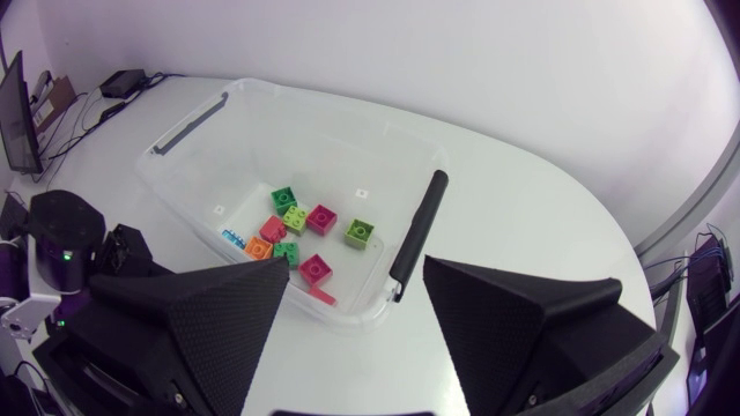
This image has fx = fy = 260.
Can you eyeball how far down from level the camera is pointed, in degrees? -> About 55 deg.
